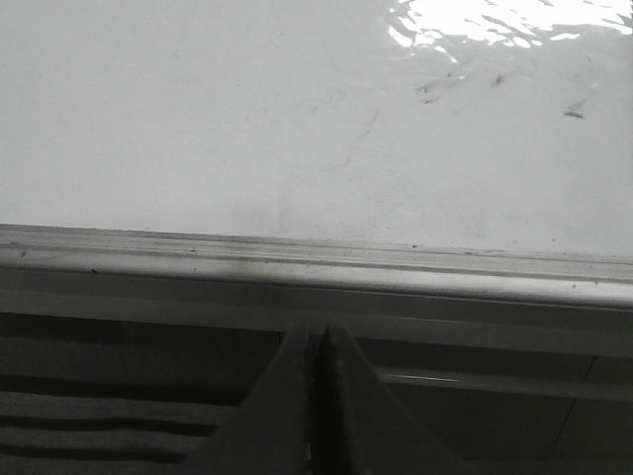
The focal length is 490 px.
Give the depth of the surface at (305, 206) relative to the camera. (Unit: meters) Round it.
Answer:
0.21 m
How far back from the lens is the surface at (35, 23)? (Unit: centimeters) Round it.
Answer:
24 cm
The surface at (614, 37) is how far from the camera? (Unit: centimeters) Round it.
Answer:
21 cm
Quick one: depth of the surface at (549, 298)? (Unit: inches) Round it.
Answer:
8 in
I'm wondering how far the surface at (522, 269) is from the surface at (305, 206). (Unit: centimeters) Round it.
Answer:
9 cm
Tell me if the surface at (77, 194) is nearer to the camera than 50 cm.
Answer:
yes
